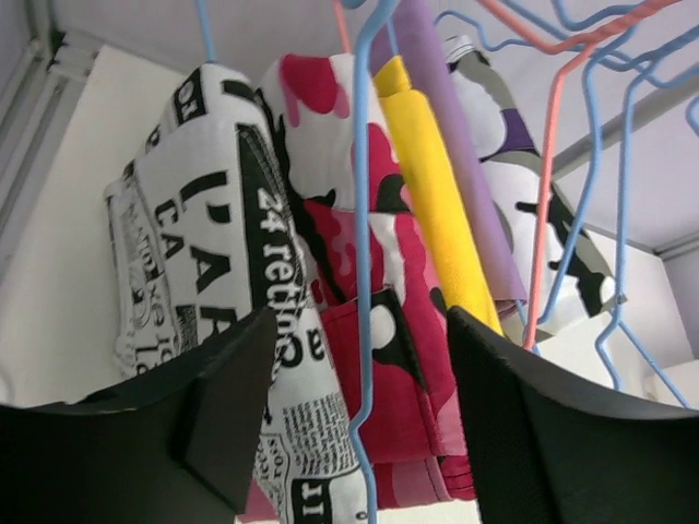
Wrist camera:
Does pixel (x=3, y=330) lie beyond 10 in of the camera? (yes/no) Yes.
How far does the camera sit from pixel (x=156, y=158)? 10.0 in.
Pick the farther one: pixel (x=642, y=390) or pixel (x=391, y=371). Pixel (x=642, y=390).
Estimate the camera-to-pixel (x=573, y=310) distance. 12.2 in.
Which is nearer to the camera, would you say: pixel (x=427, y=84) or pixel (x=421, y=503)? Pixel (x=421, y=503).
